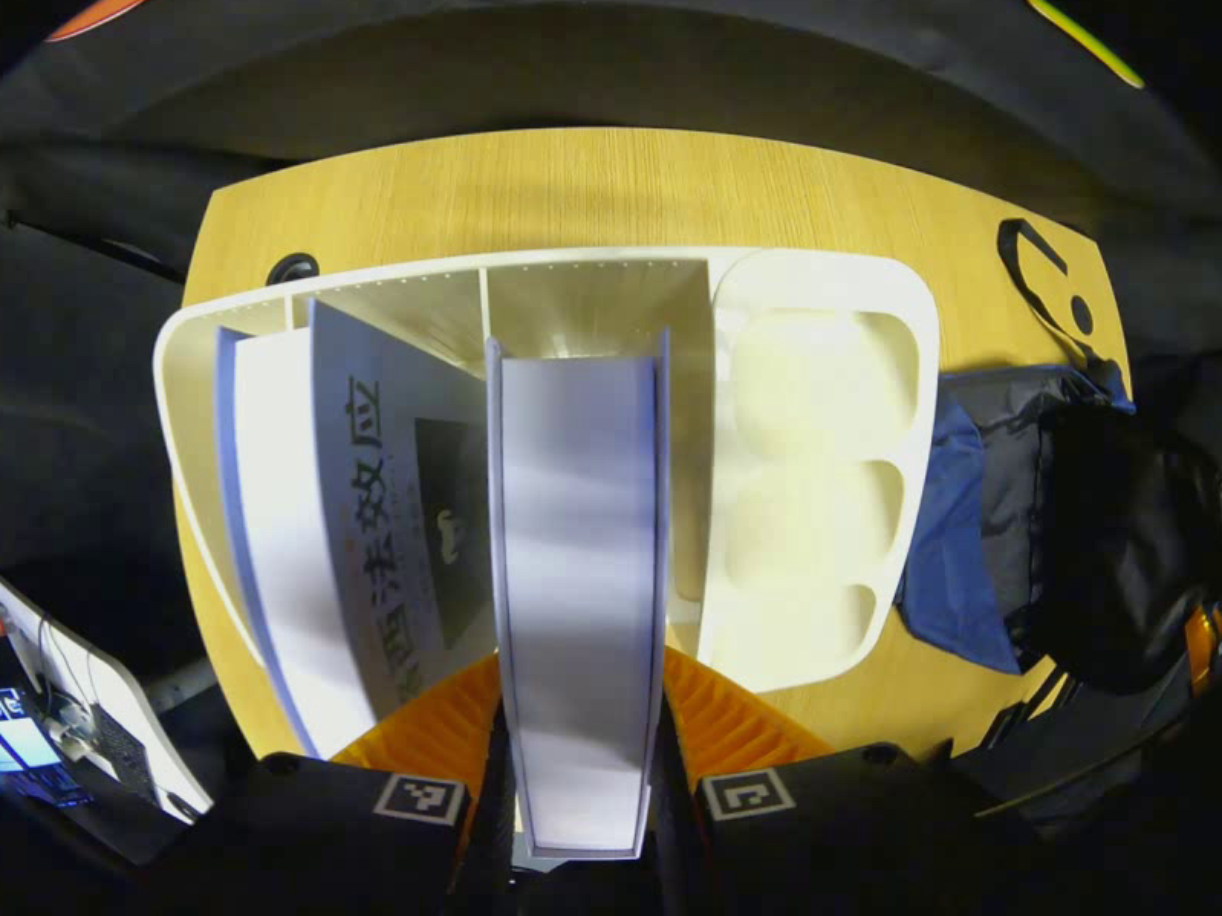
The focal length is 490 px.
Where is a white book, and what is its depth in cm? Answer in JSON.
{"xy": [580, 563], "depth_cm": 10.3}
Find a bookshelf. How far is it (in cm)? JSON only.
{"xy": [820, 337], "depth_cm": 16.1}
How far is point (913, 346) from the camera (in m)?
0.158
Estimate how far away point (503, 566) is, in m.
0.103
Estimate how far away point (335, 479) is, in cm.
11.3
